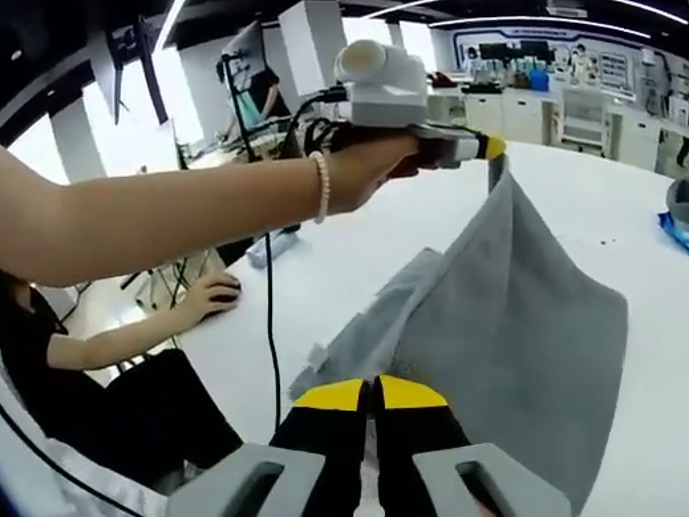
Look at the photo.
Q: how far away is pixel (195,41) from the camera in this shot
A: Looks like 3.23 metres.
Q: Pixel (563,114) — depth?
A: Somewhere near 1.69 metres.
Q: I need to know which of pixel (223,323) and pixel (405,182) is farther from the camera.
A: Pixel (405,182) lies farther out.
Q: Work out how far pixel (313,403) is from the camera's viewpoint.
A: Approximately 0.09 metres.
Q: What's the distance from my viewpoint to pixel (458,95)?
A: Roughly 2.41 metres from the viewpoint.
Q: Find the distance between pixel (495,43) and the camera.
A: Roughly 3.83 metres from the viewpoint.
